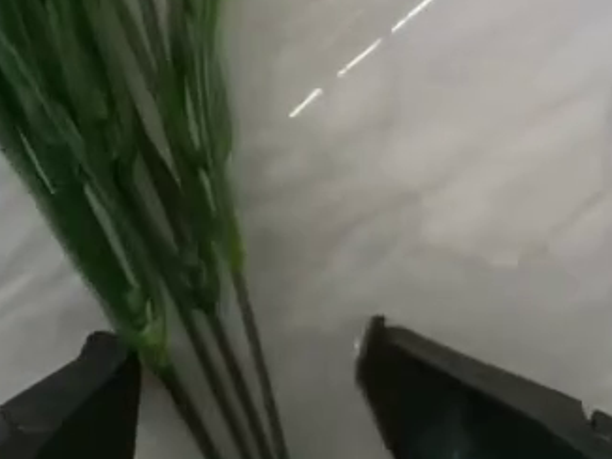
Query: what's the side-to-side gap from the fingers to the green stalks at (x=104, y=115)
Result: 2.9 centimeters left
